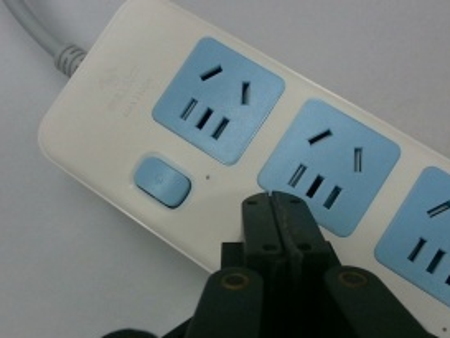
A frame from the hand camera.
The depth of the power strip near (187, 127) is 12 cm.
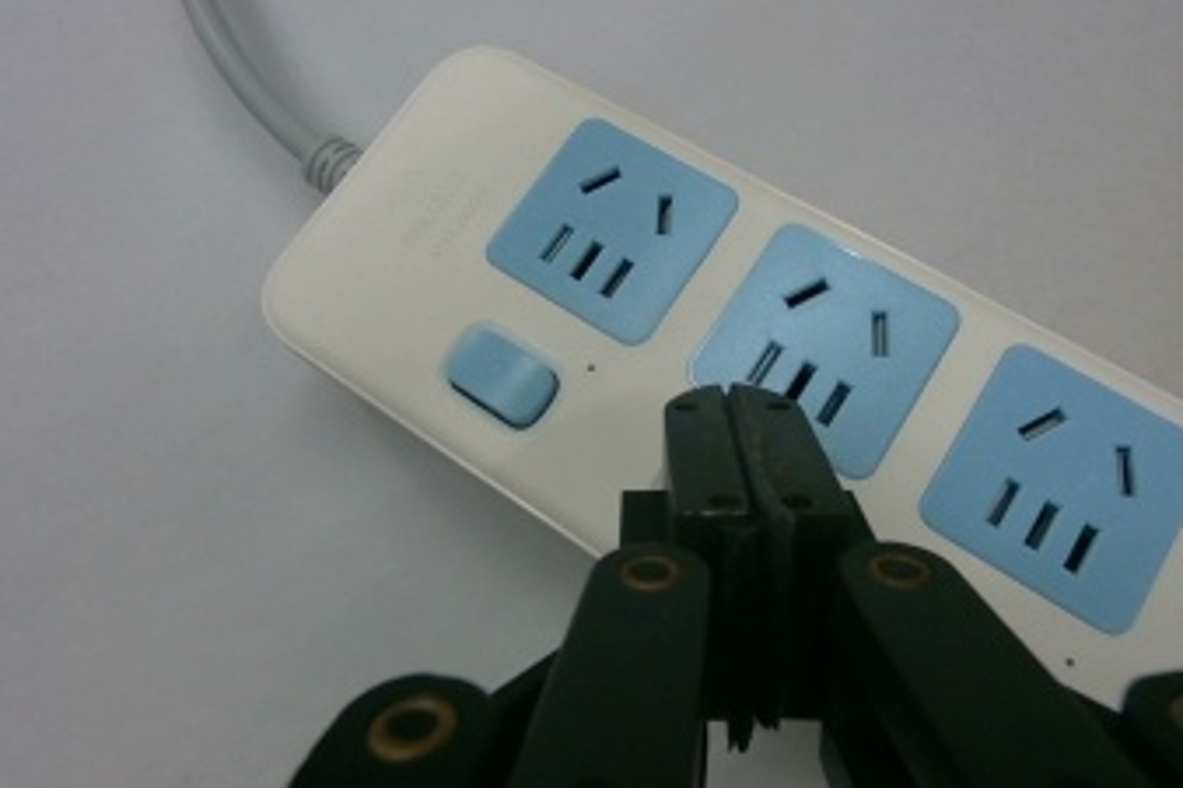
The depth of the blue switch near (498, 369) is 13 cm.
